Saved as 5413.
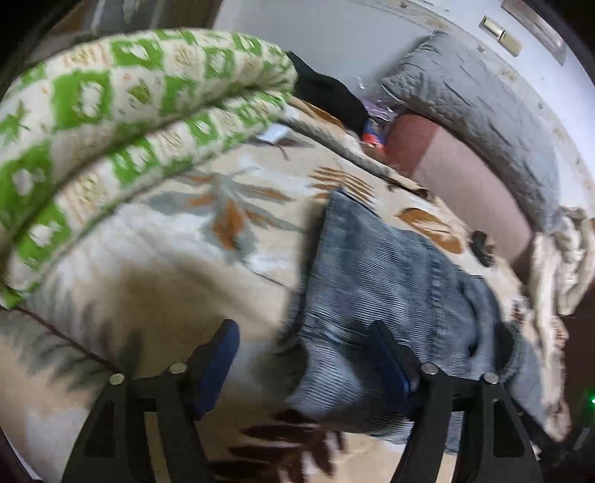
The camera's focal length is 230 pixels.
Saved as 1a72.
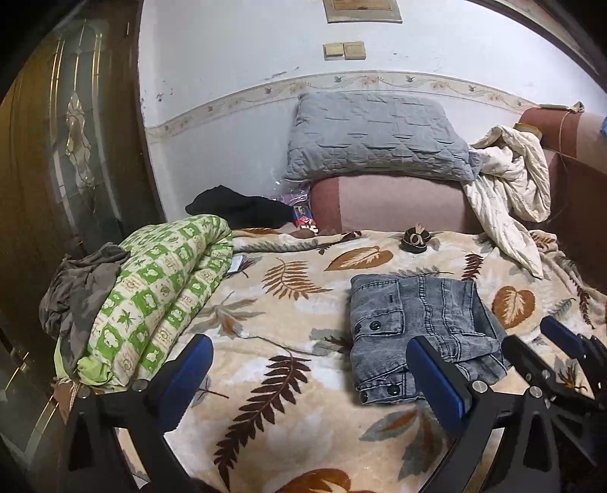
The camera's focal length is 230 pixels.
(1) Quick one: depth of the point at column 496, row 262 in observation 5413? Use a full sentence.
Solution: The point at column 496, row 262 in observation 5413 is at a depth of 0.388 m.
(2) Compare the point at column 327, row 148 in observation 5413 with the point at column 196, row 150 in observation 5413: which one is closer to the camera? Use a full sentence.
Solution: The point at column 327, row 148 in observation 5413 and the point at column 196, row 150 in observation 5413 differ in depth, and the closer of them is the point at column 196, row 150 in observation 5413.
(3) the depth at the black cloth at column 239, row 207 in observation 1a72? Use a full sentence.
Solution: The distance from the camera to the black cloth at column 239, row 207 in observation 1a72 is 0.714 m.
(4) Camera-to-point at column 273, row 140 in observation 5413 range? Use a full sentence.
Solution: Measured from the camera, the point at column 273, row 140 in observation 5413 is 0.307 m away.
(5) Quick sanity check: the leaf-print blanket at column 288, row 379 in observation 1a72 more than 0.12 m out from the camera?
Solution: yes
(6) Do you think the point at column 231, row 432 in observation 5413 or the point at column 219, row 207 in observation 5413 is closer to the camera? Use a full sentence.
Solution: Of the point at column 231, row 432 in observation 5413 and the point at column 219, row 207 in observation 5413, nearest the camera position is the point at column 231, row 432 in observation 5413.
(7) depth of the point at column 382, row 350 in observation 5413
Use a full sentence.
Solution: From the look of it, the point at column 382, row 350 in observation 5413 is 0.089 m from the camera.
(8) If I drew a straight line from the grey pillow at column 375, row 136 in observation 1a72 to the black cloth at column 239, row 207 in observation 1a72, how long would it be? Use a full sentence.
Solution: As the crow flies, the grey pillow at column 375, row 136 in observation 1a72 to the black cloth at column 239, row 207 in observation 1a72 is 0.483 m.
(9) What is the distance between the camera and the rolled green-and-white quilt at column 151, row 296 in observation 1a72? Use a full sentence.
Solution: The image puts the rolled green-and-white quilt at column 151, row 296 in observation 1a72 at a depth of 0.299 m.
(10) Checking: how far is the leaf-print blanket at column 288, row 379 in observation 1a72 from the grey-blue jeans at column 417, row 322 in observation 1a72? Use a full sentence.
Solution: The distance of the leaf-print blanket at column 288, row 379 in observation 1a72 from the grey-blue jeans at column 417, row 322 in observation 1a72 is about 0.184 m.
